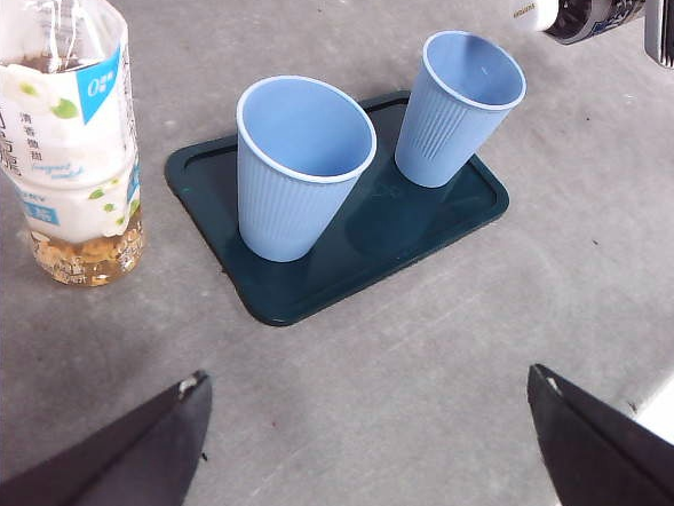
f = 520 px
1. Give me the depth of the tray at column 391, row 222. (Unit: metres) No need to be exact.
0.43m
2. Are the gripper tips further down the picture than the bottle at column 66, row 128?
yes
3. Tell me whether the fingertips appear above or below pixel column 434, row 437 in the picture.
above
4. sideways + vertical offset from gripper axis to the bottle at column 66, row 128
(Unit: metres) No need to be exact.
0.13m left; 0.05m up
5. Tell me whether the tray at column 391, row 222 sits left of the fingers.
no
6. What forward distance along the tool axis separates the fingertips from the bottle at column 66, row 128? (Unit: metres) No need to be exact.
0.12m
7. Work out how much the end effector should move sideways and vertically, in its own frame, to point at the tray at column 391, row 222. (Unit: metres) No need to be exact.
0.02m right; 0.05m down
